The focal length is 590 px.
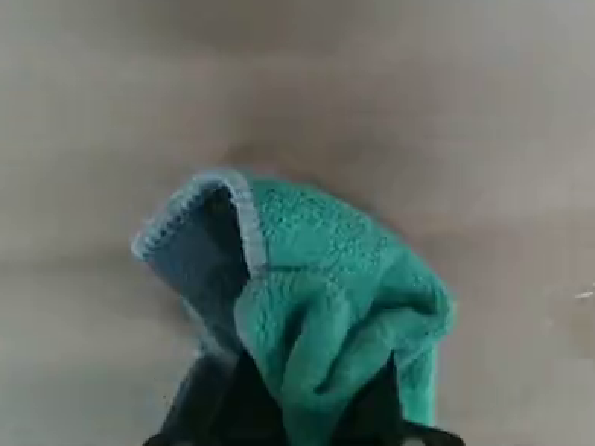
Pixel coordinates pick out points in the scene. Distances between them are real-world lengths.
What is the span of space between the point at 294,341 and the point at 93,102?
0.10 metres

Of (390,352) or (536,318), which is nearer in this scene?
(390,352)

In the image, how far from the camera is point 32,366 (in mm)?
224

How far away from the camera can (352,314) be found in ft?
0.45

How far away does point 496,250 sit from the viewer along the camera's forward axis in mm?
204

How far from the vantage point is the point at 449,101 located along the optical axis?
0.578ft

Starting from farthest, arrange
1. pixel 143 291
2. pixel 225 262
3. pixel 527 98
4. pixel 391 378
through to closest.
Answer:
pixel 143 291
pixel 527 98
pixel 225 262
pixel 391 378

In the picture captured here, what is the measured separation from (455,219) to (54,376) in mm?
156

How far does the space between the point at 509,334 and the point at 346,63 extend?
0.12 meters

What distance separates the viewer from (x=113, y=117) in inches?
6.99

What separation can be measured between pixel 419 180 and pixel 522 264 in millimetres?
54

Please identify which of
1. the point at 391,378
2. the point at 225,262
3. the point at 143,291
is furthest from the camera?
the point at 143,291

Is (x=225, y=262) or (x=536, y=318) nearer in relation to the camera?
(x=225, y=262)

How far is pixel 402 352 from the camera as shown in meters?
0.14

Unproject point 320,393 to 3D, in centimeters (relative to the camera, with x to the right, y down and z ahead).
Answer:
(0.5, 3.5, 12.5)

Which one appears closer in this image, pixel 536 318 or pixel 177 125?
pixel 177 125

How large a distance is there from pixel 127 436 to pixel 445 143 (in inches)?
6.65

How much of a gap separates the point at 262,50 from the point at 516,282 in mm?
123

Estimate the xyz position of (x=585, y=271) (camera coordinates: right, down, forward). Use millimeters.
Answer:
(107, 18, 210)

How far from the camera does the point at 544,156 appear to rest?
18.6cm

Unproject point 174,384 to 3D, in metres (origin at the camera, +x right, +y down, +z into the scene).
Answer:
(-0.046, 0.061, 0.230)

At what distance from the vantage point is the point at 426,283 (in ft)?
0.48

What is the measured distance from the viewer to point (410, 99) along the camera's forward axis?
17.6 centimetres
